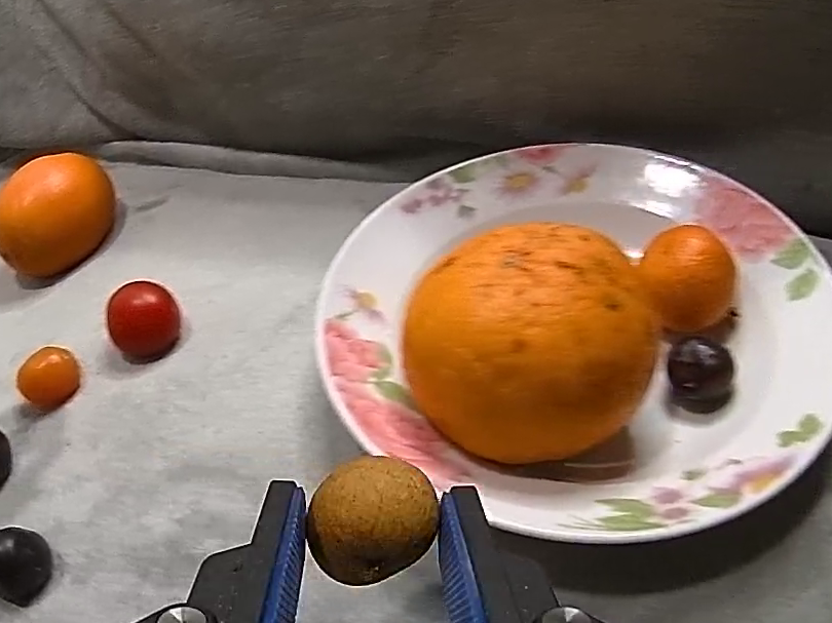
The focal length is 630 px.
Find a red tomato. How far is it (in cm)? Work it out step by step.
Position in the image: (141, 318)
Edge pixels: (143, 281), (143, 359)
Span in pixels = 359 − 281 = 78 px
True span ≈ 3.2 cm
Depth = focal length × true span / span in pixels = 630 × 3.2 / 78 = 25.8 cm
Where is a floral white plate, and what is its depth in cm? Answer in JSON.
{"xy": [682, 471], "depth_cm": 15.5}
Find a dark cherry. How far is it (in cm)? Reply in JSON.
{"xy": [14, 558], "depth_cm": 17.0}
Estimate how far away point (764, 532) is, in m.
0.150
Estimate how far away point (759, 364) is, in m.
0.176
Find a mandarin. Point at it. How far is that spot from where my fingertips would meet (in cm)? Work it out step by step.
Where the fingertips would meet: pixel (370, 518), depth ≈ 12.9 cm
Mandarin: pixel (528, 337), depth ≈ 14.6 cm
Ahead = object depth − fingertip depth = 14.6 − 12.9 = 1.7 cm
Right of the fingertips ≈ 3.8 cm
Down from the fingertips ≈ -3.8 cm
Straight-line distance = √(ahead² + right² + down²) = √(1.7² + 3.8² + (-3.8)²) = 5.6 cm
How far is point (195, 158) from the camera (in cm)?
37.2
